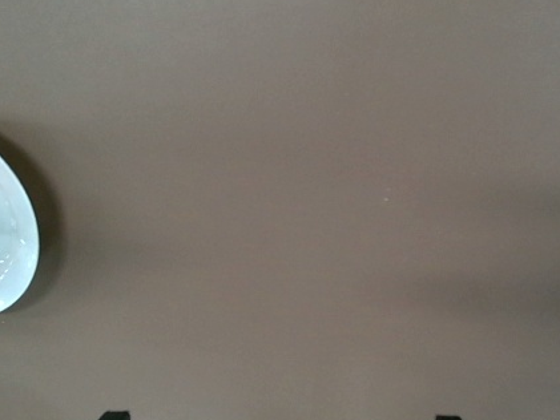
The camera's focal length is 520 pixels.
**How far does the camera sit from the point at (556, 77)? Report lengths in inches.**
That's 17.3 in.

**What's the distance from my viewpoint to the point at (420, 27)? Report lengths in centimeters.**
It's roughly 44.9 cm from the lens.

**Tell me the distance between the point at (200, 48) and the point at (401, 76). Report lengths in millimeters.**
Best guess: 185 mm.

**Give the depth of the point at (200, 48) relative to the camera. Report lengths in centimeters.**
About 48.8 cm.

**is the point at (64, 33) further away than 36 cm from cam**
Yes

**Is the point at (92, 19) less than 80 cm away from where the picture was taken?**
Yes

